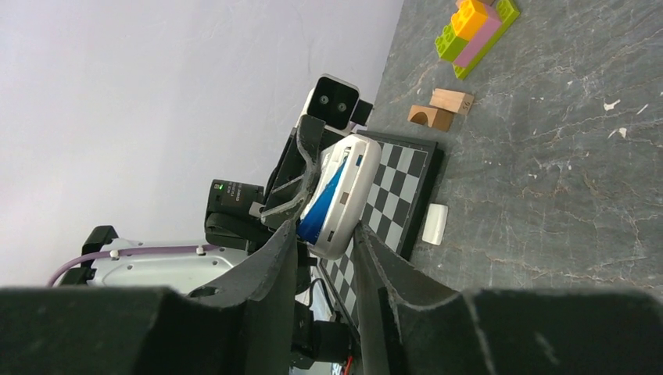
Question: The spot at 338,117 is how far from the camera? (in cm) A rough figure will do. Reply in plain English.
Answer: Looks like 32 centimeters.

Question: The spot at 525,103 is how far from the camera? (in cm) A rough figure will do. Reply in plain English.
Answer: Looks like 33 centimeters.

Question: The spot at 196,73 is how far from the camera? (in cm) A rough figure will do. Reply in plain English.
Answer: Looks like 70 centimeters.

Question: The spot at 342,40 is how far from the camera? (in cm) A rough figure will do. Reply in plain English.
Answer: Looks like 75 centimeters.

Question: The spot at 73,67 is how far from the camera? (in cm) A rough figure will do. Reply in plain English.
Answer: Looks like 64 centimeters.

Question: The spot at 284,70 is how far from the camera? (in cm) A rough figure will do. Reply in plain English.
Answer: Looks like 74 centimeters.

